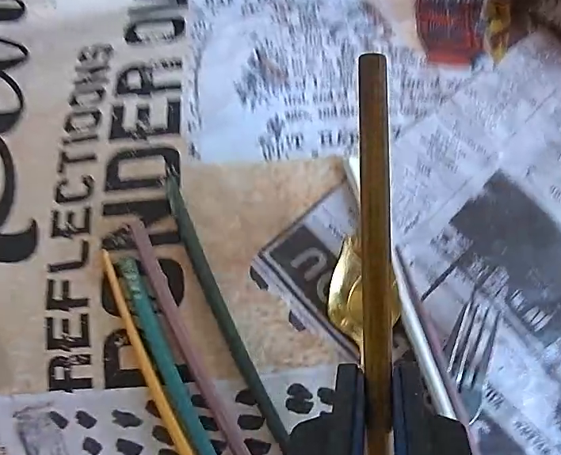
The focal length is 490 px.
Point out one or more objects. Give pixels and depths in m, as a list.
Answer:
- newspaper [540, 159]: 0.265 m
- fork [472, 341]: 0.211 m
- brown chopstick [375, 222]: 0.115 m

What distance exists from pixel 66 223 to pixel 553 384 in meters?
0.255

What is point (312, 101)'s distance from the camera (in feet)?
0.890

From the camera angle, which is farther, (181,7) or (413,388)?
(181,7)

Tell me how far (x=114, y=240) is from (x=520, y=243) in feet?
0.680

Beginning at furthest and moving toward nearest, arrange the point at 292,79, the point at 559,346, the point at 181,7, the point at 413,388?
the point at 181,7 → the point at 292,79 → the point at 559,346 → the point at 413,388

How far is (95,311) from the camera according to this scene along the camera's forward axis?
21.0cm

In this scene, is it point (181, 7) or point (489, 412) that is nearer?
point (489, 412)

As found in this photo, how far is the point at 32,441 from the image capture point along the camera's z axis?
0.181 m

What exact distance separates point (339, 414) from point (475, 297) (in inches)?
5.88

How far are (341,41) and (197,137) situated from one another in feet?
0.384

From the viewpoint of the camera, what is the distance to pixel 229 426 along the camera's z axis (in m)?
0.190

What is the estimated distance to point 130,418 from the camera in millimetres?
190

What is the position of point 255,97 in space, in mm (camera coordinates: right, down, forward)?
(-16, -73, 271)

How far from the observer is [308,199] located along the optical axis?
24.3 centimetres

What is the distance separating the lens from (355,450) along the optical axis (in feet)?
0.273

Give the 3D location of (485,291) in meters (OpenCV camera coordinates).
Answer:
(0.099, 0.031, 0.222)

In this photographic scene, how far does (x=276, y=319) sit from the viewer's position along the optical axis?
0.701 ft
